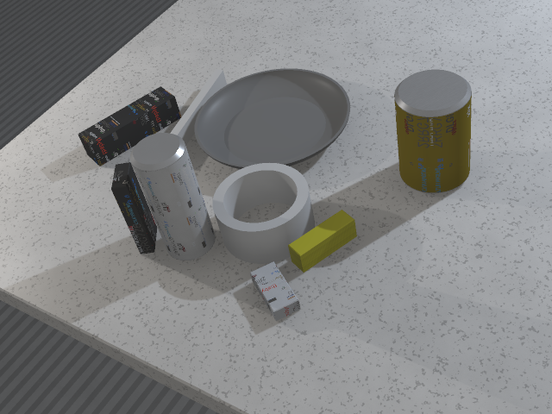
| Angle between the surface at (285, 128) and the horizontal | 0 degrees |
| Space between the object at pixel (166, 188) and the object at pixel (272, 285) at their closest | 64 mm |
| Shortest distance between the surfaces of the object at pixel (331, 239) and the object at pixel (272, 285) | 18 mm |
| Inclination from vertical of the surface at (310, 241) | 89 degrees |
